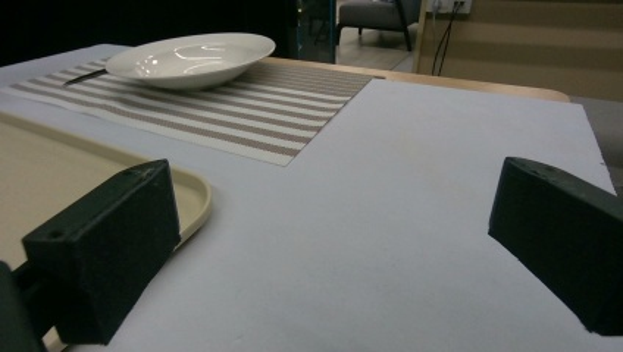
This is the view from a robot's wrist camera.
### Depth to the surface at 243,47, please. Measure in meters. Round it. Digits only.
0.46

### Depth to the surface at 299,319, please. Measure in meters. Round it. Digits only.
0.15

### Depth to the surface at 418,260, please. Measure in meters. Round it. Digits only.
0.17

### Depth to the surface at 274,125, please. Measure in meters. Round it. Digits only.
0.31

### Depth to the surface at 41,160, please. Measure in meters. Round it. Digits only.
0.27

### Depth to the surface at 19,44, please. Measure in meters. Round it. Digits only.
0.70

